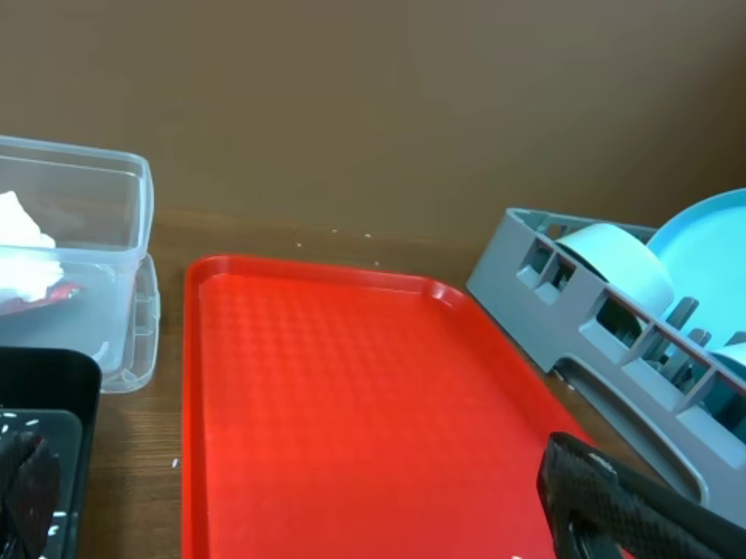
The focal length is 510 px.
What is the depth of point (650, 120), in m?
0.70
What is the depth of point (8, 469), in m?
0.08
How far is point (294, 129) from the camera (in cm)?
57.7
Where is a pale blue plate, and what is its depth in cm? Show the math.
Location: (725, 243)
Edges: (718, 195), (739, 329)
Span in the image = √((739 − 718)² + (329 − 195)²) = 136 px
True span ≈ 13.6 cm
Depth = focal length × true span ÷ span in the image = 510 × 13.6 ÷ 136 = 51.0 cm
